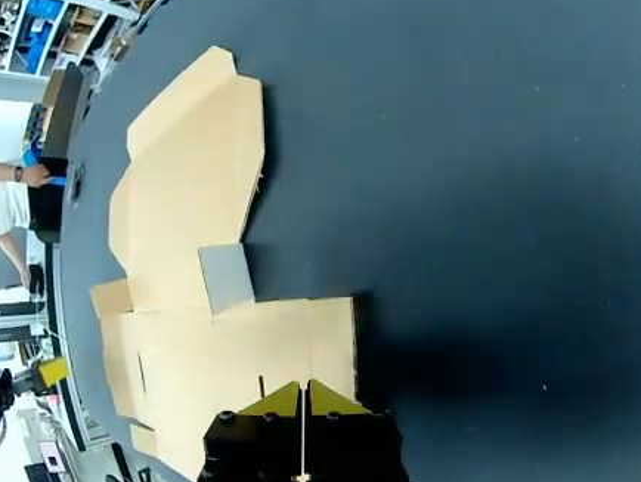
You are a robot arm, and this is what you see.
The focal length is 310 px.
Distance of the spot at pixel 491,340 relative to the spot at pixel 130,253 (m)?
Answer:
0.330 metres or so.
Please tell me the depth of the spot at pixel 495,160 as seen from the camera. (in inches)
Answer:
4.5 inches, roughly.
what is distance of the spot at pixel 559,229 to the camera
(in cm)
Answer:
Somewhere near 9.9 centimetres.
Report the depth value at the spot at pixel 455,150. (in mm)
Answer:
126 millimetres, roughly.
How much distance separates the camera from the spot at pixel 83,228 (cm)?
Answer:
It's about 44.7 centimetres away.
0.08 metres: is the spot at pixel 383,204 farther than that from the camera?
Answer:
yes
